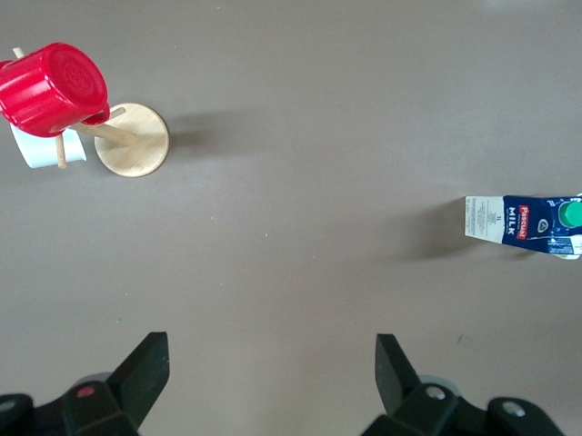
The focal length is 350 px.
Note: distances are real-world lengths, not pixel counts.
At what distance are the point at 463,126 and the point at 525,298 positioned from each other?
0.335 metres

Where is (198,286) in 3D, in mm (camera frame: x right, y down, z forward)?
(-172, 117, 636)

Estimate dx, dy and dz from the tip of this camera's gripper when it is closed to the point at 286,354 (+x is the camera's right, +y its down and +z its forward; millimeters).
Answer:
(-3, 183, 485)

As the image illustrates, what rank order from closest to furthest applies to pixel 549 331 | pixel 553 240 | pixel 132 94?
pixel 553 240
pixel 132 94
pixel 549 331

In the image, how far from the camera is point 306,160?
618mm

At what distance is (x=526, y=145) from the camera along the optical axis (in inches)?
24.32

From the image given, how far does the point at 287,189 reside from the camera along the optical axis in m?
0.622

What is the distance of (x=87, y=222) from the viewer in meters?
0.625

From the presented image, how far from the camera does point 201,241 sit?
629 mm

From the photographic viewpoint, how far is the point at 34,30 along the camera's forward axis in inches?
23.38

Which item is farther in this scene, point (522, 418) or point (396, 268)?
point (396, 268)

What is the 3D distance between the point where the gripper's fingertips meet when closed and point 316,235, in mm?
469

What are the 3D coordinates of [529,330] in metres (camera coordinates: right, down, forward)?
(0.438, 0.201, 0.649)

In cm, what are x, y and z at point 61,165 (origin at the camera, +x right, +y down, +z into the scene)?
(-25.6, -6.2, 38.5)

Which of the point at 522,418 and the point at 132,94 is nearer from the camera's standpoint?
the point at 522,418

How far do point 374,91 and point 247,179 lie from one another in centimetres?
26.7

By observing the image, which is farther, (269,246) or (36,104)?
(269,246)

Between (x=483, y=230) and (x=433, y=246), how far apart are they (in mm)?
92

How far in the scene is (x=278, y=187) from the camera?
2.039 ft

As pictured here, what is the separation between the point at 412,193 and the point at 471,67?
0.240m

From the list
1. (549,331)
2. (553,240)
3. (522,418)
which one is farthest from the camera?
(549,331)

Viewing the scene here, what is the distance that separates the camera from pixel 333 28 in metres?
0.598

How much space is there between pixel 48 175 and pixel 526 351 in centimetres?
92.6

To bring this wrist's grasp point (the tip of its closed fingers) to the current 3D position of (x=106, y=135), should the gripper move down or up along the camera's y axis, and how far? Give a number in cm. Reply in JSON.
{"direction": "up", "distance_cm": 18.8}

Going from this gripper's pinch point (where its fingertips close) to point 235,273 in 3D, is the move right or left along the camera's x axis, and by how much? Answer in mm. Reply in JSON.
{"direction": "left", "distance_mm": 96}

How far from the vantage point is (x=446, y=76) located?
606 mm

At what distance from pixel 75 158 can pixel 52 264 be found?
0.264 m
